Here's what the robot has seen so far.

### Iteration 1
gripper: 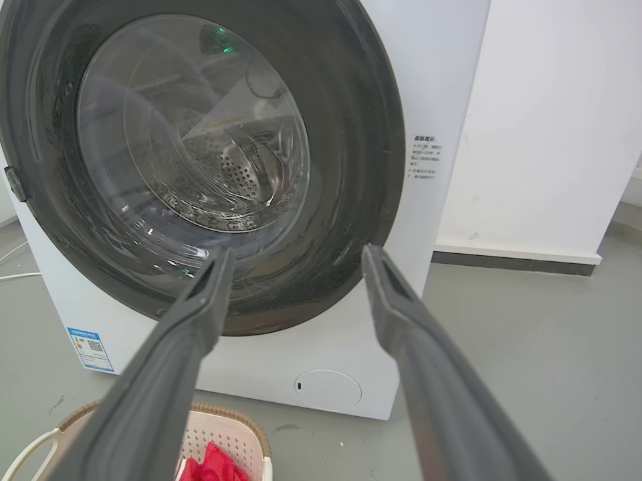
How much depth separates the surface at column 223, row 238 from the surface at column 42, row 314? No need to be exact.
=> 343 mm
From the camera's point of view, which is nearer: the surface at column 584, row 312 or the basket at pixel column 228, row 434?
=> the basket at pixel column 228, row 434
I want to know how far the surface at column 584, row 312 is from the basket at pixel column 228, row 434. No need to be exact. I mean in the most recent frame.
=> 942 mm

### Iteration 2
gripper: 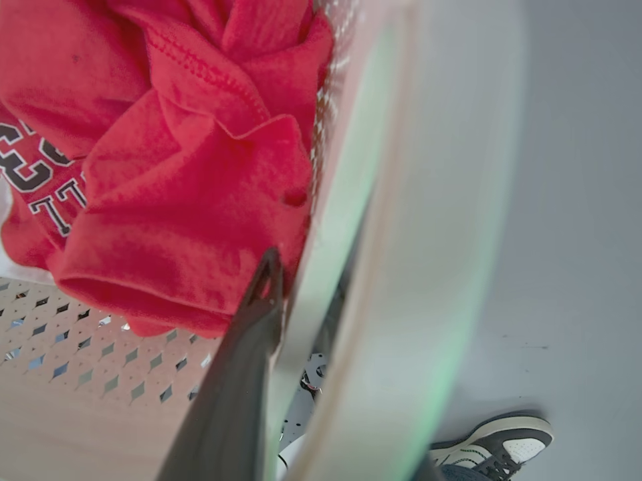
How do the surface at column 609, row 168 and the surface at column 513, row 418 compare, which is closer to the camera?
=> the surface at column 609, row 168
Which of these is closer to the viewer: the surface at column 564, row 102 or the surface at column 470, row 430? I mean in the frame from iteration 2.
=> the surface at column 564, row 102
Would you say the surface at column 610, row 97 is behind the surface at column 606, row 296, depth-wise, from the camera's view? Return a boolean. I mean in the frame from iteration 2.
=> false
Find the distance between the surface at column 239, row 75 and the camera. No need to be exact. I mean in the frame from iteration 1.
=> 364 mm
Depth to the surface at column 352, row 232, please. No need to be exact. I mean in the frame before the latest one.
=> 373 mm
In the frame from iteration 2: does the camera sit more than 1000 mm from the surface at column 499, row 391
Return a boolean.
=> false
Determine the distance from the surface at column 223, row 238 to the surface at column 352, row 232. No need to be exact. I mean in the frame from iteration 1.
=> 205 mm
